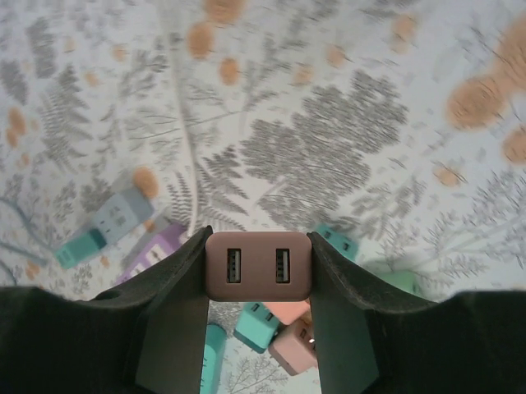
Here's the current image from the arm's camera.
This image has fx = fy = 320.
Measure the width of the mauve-brown plug located at 258,265 from the image. Report lengths in cm. Reply in plain English.
Answer:
That'd be about 2.5 centimeters.
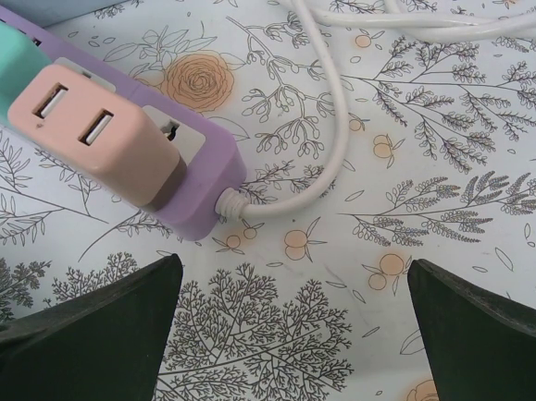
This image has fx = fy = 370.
Measure the width of the pink plug located at 98,129 from the image. Report lengths in cm. Reply in plain English.
Answer:
That'd be about 2.5 centimeters.
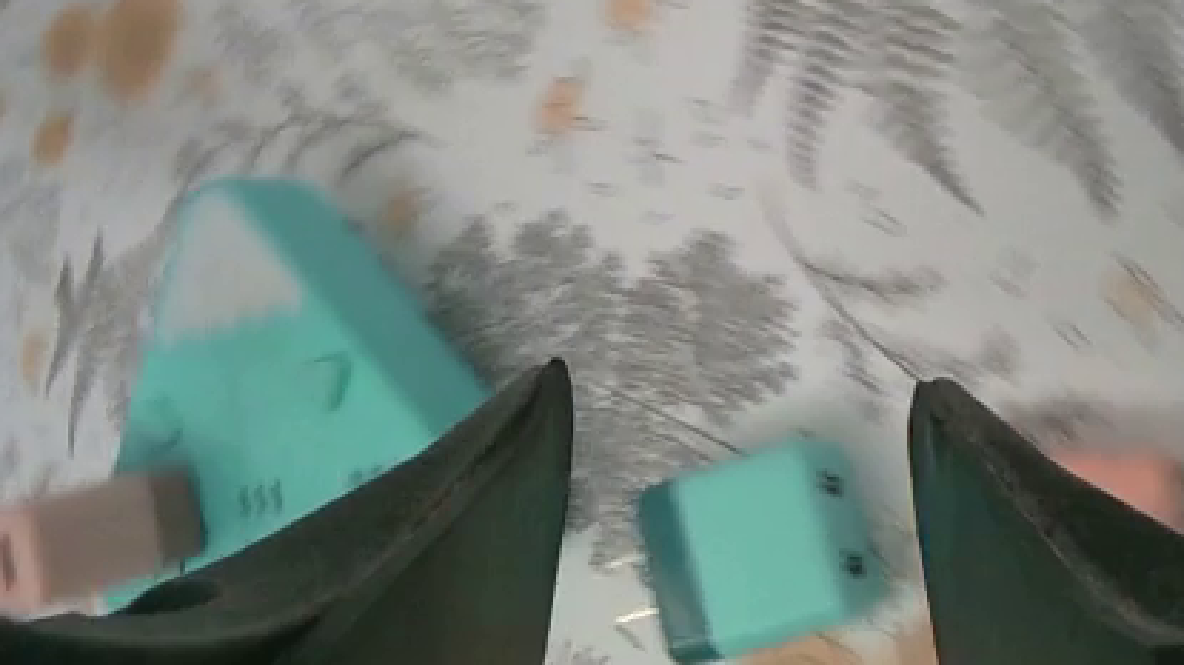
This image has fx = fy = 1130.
Measure the width of the loose teal plug located at 754,555 from the image. Report lengths in cm. Reply in plain English.
Answer:
That'd be about 4.9 centimeters.
